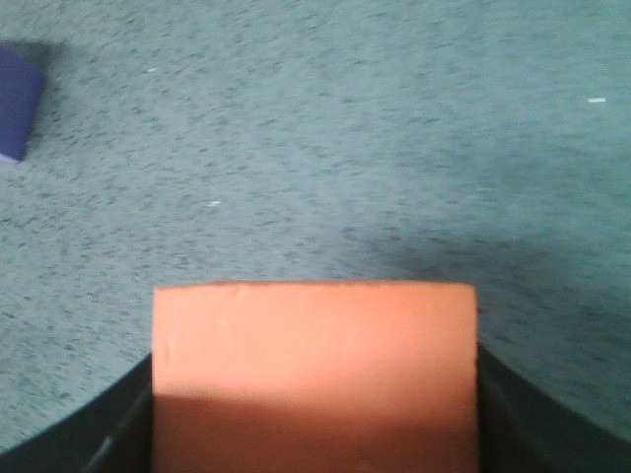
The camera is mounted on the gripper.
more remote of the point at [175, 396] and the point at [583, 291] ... The point at [583, 291].
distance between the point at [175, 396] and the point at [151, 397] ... 0.004 metres.
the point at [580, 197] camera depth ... 0.232 metres.
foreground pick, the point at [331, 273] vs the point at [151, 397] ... The point at [151, 397].
